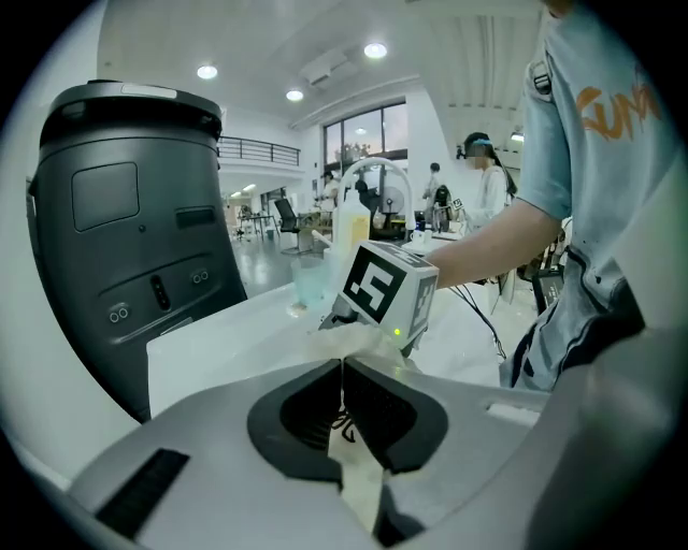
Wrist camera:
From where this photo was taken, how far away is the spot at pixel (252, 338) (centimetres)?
26.3 cm
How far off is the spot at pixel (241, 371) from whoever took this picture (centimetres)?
20.1 cm
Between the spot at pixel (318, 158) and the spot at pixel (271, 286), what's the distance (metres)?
5.732 m
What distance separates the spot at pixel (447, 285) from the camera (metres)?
0.198 m
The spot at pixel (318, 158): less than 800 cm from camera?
yes
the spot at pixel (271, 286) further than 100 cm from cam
yes
